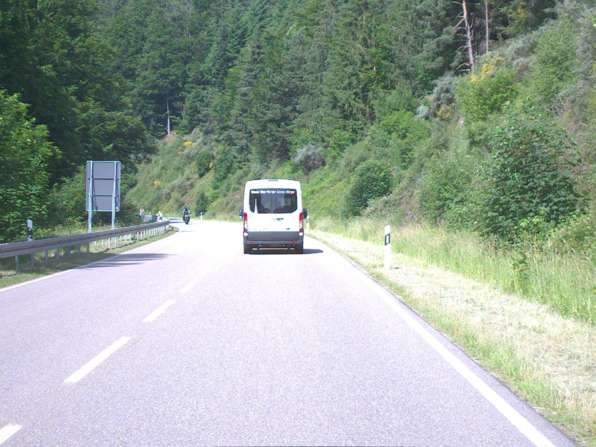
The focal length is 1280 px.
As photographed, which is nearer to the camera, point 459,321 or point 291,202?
point 459,321

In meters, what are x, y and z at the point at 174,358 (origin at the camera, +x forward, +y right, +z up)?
(12.97, -1.26, -1.36)

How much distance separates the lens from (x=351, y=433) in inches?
341

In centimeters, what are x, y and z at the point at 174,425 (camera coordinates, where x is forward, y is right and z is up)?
(890, -86, -140)

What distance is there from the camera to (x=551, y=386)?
34.8 feet

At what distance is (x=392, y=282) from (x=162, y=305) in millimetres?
7449

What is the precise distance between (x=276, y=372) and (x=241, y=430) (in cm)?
312

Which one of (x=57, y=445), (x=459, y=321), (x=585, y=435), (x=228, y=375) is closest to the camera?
(x=57, y=445)

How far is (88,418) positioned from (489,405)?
10.2ft

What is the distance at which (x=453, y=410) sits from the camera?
31.5 ft

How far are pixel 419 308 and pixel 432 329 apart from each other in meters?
3.39

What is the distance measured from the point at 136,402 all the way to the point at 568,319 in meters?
9.11

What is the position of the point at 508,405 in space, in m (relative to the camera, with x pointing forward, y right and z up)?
(9.95, 1.64, -1.41)

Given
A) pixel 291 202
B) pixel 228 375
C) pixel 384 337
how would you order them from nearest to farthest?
pixel 228 375 < pixel 384 337 < pixel 291 202

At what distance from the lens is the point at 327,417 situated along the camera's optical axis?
9394 millimetres

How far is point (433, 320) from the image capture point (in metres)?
17.4

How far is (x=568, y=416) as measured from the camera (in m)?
9.53

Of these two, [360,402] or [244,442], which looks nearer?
[244,442]

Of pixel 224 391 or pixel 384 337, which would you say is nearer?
pixel 224 391

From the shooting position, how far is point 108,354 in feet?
43.2

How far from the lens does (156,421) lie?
9071mm

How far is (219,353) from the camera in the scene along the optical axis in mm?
13303

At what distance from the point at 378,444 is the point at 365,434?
325 millimetres
